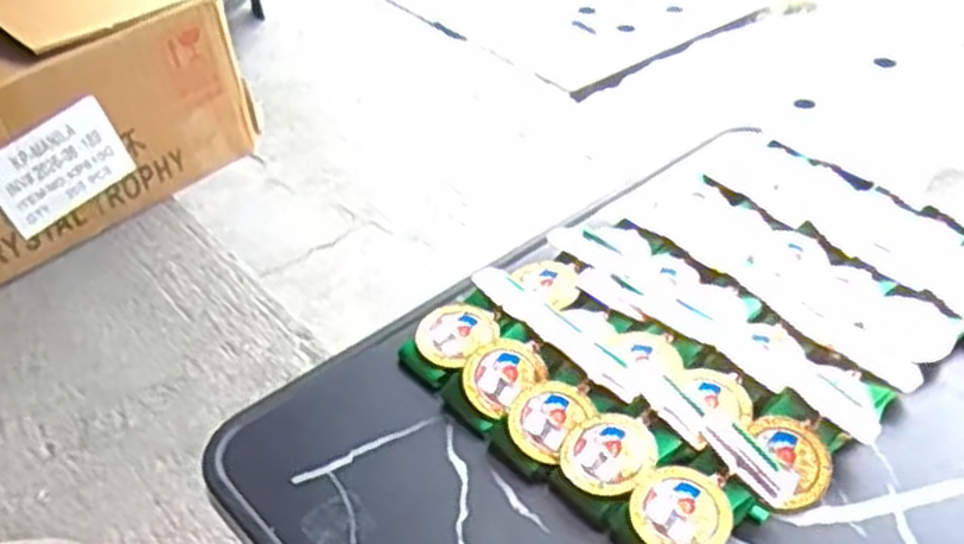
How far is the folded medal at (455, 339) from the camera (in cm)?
45.3
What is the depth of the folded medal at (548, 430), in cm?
41.3
